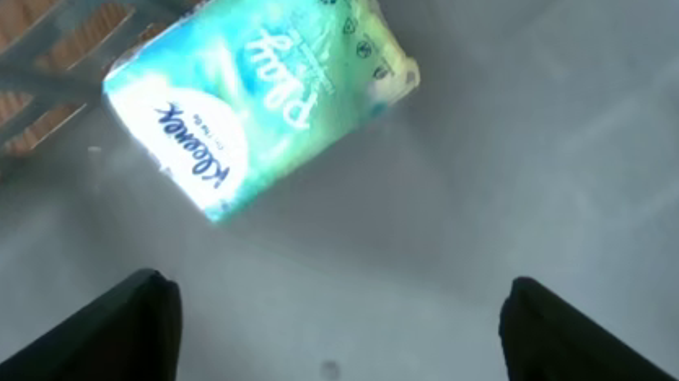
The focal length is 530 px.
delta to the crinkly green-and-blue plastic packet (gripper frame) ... 1.5 centimetres left; 2.2 centimetres up; 6.1 centimetres forward.
